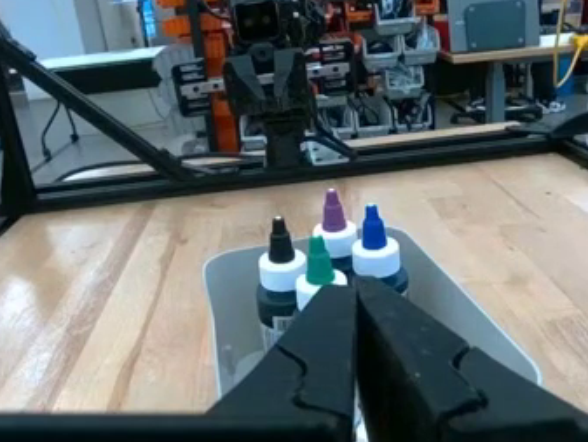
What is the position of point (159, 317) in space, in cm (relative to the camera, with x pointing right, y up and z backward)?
(-11.2, -7.9, -47.3)

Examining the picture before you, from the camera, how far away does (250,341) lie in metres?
0.383

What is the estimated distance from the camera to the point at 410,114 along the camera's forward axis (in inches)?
90.02

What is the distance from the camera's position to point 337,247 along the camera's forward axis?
344 millimetres

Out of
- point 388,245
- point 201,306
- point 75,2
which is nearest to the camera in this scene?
point 388,245

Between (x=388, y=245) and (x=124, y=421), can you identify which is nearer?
(x=124, y=421)

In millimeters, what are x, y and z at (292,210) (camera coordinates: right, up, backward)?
(-2, 13, -657)

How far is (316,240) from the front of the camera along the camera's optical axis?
0.294 m

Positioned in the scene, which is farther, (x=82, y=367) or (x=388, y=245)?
(x=82, y=367)

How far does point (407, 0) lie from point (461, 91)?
0.566 m

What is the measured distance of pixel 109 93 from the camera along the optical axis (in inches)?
137.42

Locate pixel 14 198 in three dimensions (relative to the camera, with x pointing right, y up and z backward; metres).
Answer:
(-0.361, 0.030, -0.728)

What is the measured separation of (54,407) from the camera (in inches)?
14.87

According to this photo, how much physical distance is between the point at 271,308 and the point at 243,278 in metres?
0.056

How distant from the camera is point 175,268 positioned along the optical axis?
0.553 m

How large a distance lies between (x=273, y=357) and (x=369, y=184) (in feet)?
2.128

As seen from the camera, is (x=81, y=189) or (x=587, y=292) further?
(x=81, y=189)

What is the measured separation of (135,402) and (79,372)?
0.203ft

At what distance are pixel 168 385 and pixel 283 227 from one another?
0.148 meters

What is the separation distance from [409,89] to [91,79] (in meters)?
2.137

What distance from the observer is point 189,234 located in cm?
62.3

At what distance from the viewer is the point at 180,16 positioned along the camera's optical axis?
2.533 metres

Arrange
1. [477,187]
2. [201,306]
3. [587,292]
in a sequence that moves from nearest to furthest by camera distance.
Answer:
1. [587,292]
2. [201,306]
3. [477,187]
